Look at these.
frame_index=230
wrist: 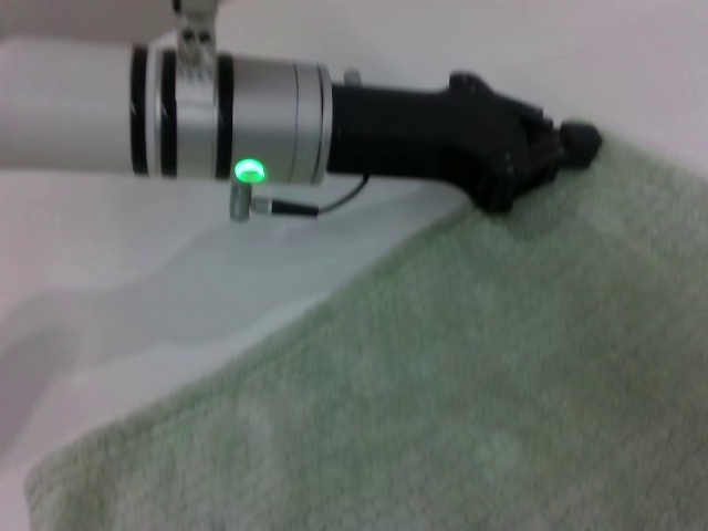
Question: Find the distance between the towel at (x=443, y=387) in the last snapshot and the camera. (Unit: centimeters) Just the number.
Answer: 30.4

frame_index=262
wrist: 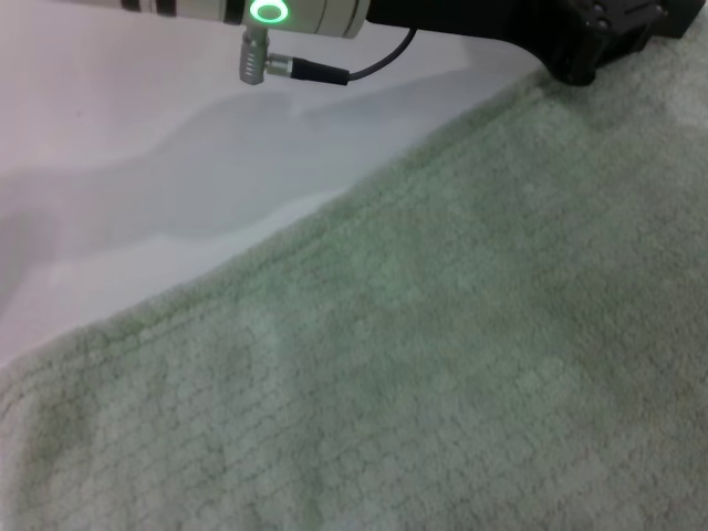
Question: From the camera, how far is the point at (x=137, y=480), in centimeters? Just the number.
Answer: 25.7

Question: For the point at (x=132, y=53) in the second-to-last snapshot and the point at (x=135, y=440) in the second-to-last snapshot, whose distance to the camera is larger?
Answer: point at (x=135, y=440) in the second-to-last snapshot

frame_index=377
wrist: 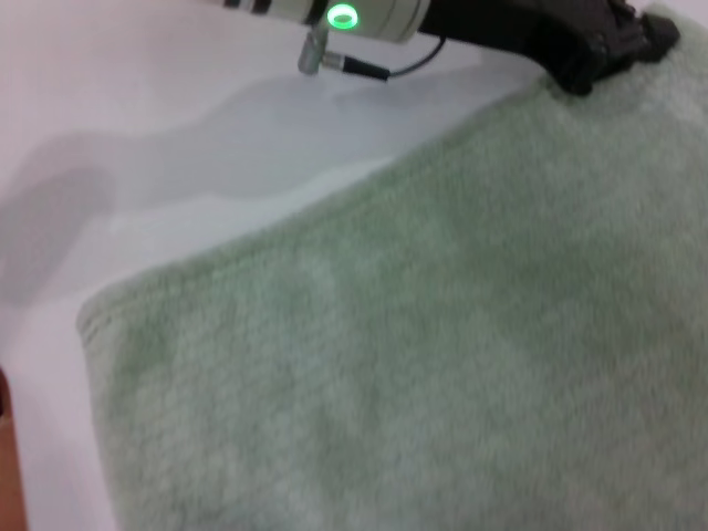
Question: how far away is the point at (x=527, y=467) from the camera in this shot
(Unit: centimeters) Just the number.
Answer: 26.0

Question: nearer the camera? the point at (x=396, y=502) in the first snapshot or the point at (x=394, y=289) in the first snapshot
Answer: point at (x=396, y=502) in the first snapshot

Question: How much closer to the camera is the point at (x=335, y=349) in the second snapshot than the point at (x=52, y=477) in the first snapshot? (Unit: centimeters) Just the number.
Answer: 5.8

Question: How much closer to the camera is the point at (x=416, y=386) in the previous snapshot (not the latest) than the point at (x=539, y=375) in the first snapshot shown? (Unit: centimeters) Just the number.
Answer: 4.6

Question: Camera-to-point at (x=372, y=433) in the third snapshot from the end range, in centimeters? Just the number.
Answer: 30.0

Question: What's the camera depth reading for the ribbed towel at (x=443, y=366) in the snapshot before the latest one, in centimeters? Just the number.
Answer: 24.9

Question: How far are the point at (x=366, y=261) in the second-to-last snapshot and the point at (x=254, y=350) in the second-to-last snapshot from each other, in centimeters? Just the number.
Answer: 5.9

